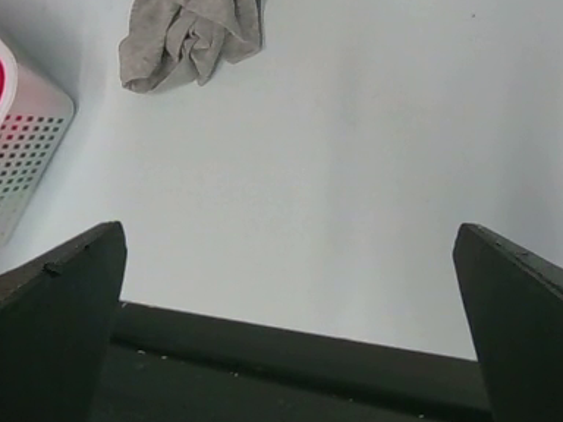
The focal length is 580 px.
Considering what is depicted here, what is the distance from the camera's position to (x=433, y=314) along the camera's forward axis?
393mm

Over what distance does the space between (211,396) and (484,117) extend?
0.309 m

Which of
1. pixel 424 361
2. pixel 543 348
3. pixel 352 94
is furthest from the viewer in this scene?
pixel 352 94

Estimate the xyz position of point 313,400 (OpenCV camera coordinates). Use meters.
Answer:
(0.024, 0.140, 0.435)

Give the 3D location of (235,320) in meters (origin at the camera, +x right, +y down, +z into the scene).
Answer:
(-0.038, 0.089, 0.482)

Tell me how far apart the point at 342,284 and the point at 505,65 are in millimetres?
193

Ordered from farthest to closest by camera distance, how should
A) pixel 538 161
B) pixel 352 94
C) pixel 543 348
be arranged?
pixel 352 94 > pixel 538 161 > pixel 543 348

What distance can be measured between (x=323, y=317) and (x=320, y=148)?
12.8 centimetres

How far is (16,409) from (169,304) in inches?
16.97

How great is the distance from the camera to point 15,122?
20.63 inches

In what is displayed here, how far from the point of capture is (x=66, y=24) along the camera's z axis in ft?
2.049

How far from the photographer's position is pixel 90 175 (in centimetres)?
58.6

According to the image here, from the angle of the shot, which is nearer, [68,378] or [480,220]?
[68,378]

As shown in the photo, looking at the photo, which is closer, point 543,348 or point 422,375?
point 543,348

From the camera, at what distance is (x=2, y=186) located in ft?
1.864

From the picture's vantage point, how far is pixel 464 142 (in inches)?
15.17

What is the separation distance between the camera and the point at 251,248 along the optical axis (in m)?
0.475

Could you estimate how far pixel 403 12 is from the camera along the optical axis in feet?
1.351

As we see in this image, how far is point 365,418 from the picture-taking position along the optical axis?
1.354 feet

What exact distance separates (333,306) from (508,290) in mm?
324

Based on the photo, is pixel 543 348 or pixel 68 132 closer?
pixel 543 348

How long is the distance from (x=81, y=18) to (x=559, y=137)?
49.7 cm

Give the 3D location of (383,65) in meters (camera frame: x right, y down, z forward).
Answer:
(0.076, -0.109, 0.419)
